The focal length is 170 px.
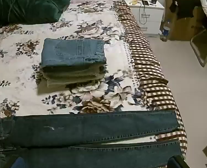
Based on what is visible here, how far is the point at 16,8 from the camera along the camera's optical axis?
1296mm

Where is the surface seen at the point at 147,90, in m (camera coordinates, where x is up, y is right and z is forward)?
(-0.030, 0.234, 0.879)

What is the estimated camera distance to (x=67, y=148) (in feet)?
2.275

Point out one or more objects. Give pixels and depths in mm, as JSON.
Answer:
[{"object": "nightstand", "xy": [145, 12], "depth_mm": 1817}]

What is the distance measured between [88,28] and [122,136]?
94.3cm

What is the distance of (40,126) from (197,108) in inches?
54.75

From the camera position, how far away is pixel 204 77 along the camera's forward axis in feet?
5.608

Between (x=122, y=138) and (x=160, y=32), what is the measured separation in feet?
5.865

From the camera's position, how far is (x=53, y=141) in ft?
2.268

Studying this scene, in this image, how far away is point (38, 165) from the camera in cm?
63.5

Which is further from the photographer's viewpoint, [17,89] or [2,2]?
[2,2]

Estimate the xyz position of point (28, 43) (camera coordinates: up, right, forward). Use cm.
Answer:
(32.4, -56.8, 117.8)

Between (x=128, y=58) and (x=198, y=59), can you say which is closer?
(x=128, y=58)

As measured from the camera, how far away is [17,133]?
70.0 centimetres

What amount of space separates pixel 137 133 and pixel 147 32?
1.663 metres

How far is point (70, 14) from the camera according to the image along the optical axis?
151.4cm

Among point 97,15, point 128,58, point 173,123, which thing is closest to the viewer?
point 173,123

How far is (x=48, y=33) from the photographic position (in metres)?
1.271
